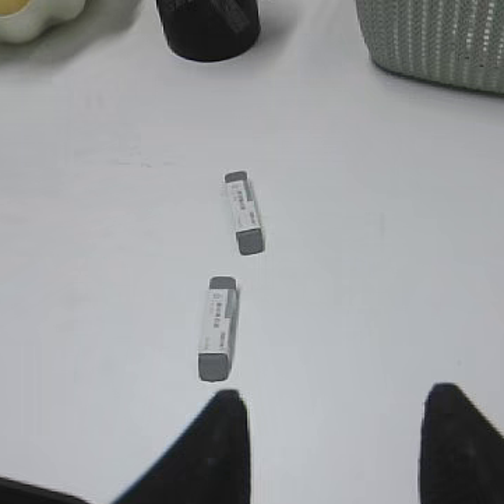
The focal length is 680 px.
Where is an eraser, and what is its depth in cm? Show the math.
Position in the image: (222, 302)
Opposite edges: (202, 327), (235, 331)
Span in the image = √((235 - 202)² + (331 - 327)²) = 33 px
Physical span ≈ 1.8 cm
Depth = focal length × physical span / span in the image = 680 × 1.8 / 33 = 37.1 cm
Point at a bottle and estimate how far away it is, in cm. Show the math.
Position in the image: (210, 24)
Opposite edges: (164, 25), (258, 25)
Span in the image = 258 - 164 = 94 px
Physical span ≈ 6.9 cm
Depth = focal length × physical span / span in the image = 680 × 6.9 / 94 = 49.9 cm
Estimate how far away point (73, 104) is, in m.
0.492
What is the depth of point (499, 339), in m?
0.372
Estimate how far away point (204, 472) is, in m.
0.088
